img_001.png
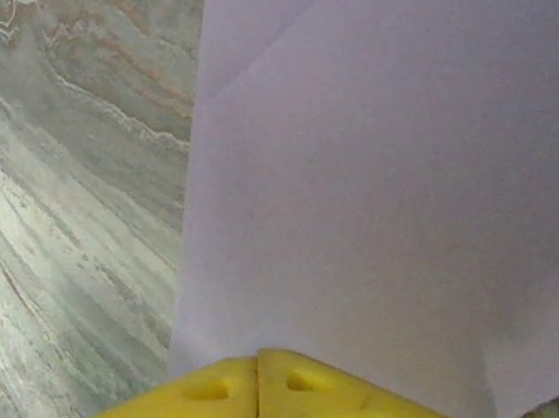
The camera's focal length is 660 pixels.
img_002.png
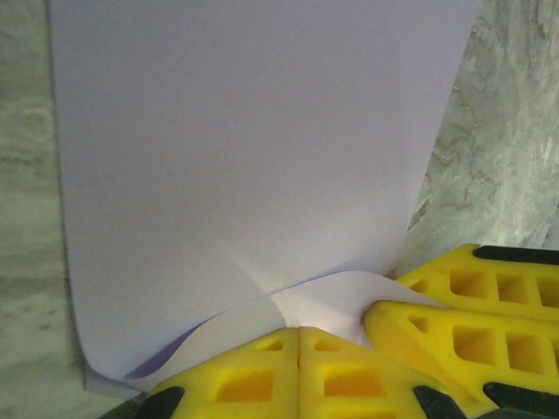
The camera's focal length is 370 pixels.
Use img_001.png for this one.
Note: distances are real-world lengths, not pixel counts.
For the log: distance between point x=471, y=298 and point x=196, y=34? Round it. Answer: around 2 inches
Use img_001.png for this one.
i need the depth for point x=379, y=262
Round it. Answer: around 3 inches
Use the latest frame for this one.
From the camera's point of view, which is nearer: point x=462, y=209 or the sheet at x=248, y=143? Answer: the sheet at x=248, y=143
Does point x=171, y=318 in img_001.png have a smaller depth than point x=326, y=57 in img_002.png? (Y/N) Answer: N
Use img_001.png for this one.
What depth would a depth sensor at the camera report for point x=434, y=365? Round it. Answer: around 3 inches
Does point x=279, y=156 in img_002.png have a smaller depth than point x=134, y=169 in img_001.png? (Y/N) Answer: Y
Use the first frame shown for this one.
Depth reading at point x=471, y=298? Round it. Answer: around 3 inches
